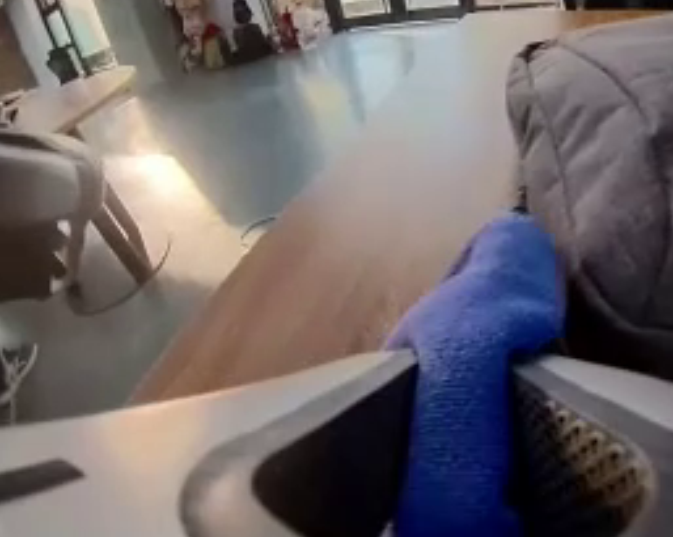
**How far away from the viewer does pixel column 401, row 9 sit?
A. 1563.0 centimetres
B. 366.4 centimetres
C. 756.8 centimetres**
B

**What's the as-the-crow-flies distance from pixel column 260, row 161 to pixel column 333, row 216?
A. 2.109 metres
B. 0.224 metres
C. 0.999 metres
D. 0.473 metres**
A

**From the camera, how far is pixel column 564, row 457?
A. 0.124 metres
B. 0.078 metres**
B

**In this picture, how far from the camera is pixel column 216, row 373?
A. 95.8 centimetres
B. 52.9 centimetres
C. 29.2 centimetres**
C

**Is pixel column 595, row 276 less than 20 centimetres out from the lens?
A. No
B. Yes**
B

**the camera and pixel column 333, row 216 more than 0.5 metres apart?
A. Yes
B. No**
B

